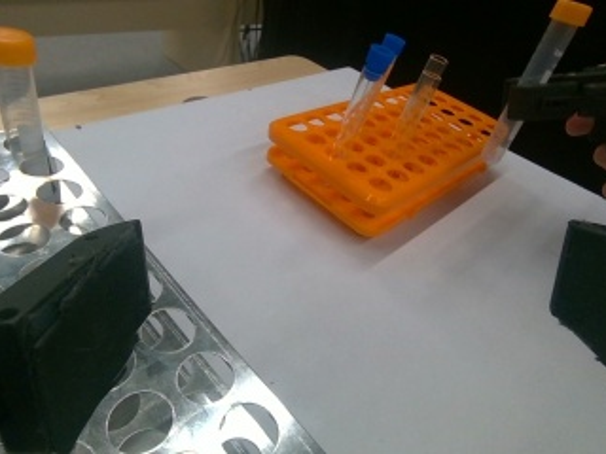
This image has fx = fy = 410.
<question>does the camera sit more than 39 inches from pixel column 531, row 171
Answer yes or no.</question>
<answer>No</answer>
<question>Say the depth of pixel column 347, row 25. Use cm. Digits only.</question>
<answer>131.7</answer>
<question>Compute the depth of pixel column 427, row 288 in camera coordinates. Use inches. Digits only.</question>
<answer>11.7</answer>
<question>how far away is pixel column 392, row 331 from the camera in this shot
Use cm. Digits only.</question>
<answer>26.1</answer>
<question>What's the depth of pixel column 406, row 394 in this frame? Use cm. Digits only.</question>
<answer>23.0</answer>
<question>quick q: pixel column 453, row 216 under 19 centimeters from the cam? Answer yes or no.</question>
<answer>No</answer>
